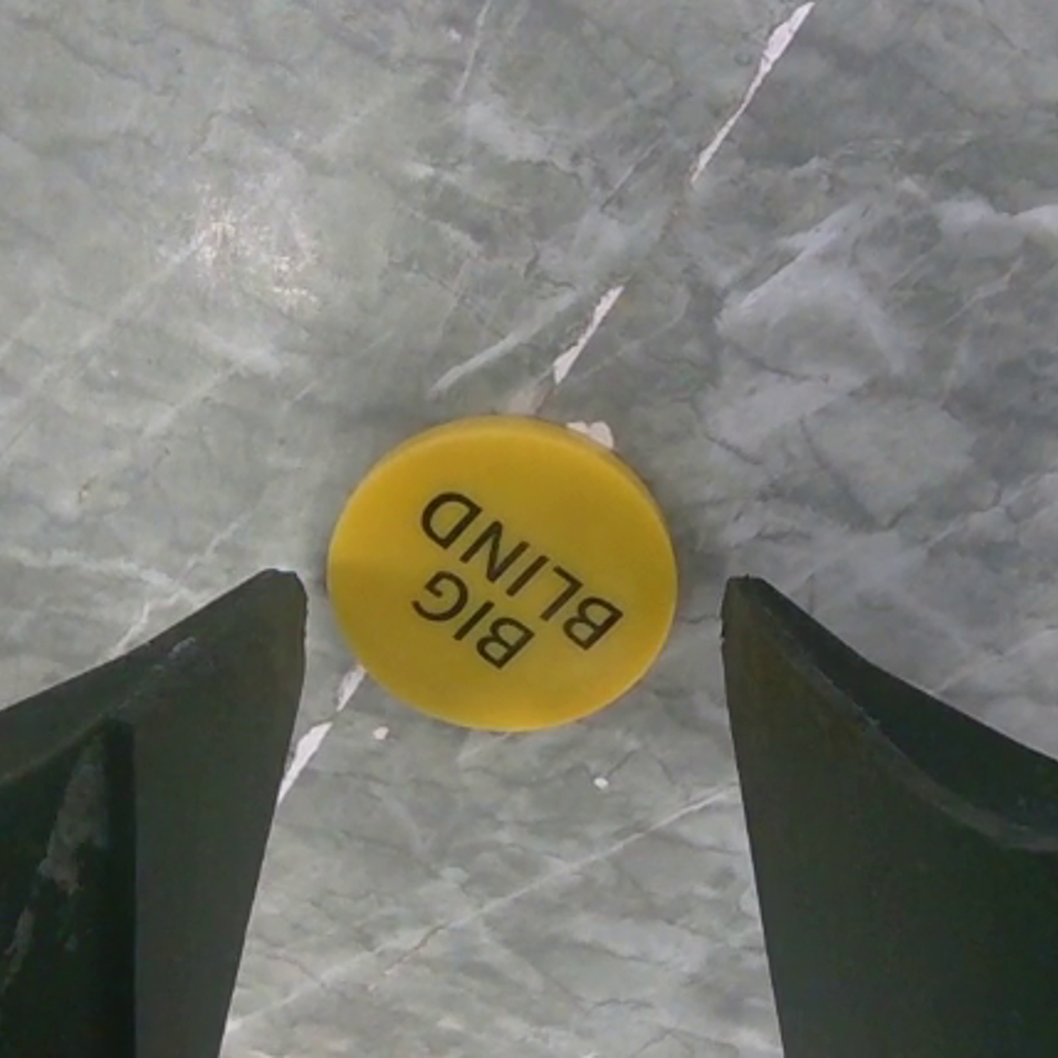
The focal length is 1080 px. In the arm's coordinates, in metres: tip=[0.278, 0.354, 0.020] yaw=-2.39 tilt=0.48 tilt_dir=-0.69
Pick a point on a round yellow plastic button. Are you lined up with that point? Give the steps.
Round yellow plastic button: pixel (503, 552)
Going straight down, the gripper lands at: (510, 579)
Gap right in the image ≈ -0.001 m
Gap up in the image ≈ 0.004 m
Image right, in the arm's axes = (cos(yaw), sin(yaw)) = (cos(-2.39), sin(-2.39)) = (-0.731, -0.683)
Image up, in the arm's axes = (-sin(yaw), cos(yaw)) = (0.683, -0.731)
Move = gap right × image right + gap up × image up = -0.001 × (-0.731, -0.683) + 0.004 × (0.683, -0.731) = (0.003, -0.002) m
Target = tip + move = (0.278, 0.354) + (0.003, -0.002) = (0.281, 0.352) m
Length of the move = √(0.003² + (-0.002)²) = 0.004 m
Lined up (within 0.02 m)? 0.004 < 0.02, so yes
